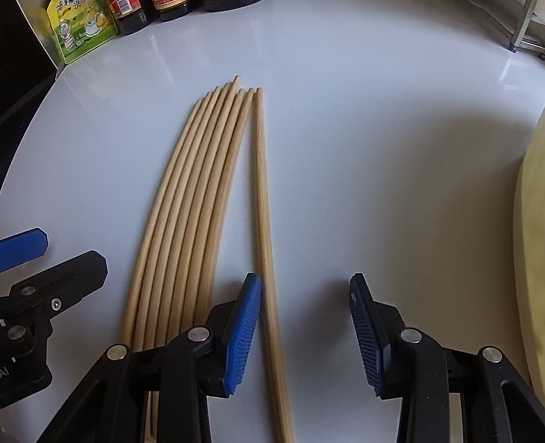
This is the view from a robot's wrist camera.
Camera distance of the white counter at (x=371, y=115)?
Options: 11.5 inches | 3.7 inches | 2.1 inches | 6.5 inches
6.5 inches
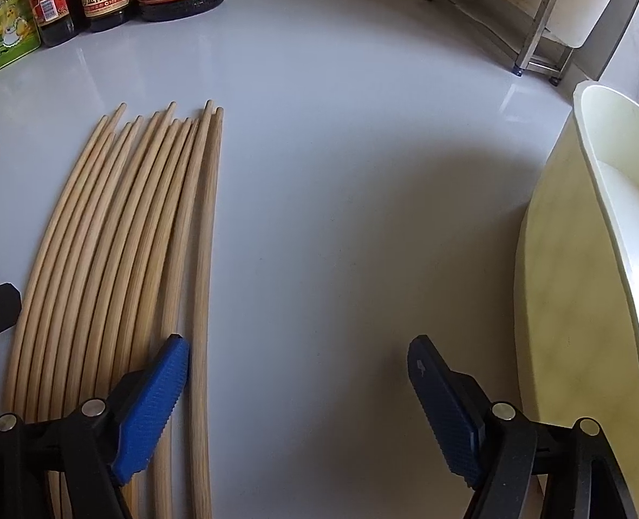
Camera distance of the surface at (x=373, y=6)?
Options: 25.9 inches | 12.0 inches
12.0 inches
